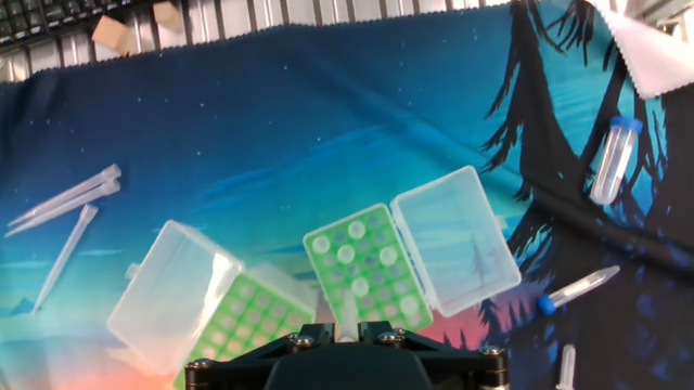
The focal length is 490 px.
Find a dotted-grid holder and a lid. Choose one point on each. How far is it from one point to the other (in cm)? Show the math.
Dotted-grid holder: pixel (355, 249), depth ≈ 46.5 cm
Lid: pixel (463, 261), depth ≈ 60.1 cm
Difference in the image plane ≈ 13.7 cm
Depth difference = 60.1 − 46.5 = 13.6 cm
Total distance = √(difference in the image plane² + depth difference²) = √(13.7² + 13.6²) = 19.3 cm
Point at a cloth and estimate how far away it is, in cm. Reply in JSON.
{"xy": [271, 129], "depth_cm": 60.2}
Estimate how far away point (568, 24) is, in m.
0.60
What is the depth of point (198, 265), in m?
0.59
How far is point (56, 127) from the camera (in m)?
0.60
